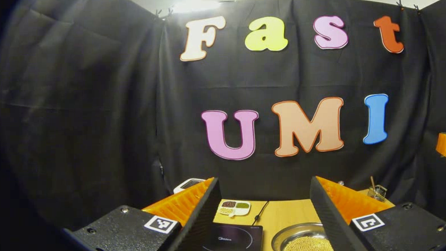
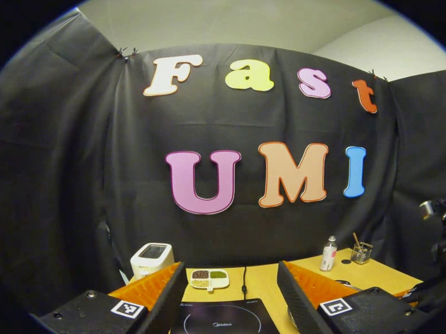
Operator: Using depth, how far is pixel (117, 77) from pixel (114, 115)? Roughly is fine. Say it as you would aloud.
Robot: twenty-seven centimetres
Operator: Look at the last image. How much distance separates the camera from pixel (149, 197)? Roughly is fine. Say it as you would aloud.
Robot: seventy-two centimetres
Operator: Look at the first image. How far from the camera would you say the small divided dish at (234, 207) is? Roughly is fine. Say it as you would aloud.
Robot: eighty-seven centimetres
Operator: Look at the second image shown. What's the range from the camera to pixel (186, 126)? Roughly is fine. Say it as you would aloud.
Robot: seventy-four centimetres
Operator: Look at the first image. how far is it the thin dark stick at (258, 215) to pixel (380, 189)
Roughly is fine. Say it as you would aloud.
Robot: sixty-seven centimetres
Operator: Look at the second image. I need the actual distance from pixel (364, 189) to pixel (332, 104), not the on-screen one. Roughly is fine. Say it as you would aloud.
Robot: fifty-three centimetres
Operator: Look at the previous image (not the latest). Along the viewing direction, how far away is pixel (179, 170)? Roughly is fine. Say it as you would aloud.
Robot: one hundred six centimetres
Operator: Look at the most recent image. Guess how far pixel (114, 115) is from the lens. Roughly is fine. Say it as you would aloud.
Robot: seventy-three centimetres
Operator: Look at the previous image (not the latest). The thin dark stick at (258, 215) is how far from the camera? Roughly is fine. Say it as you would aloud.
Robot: seventy-five centimetres
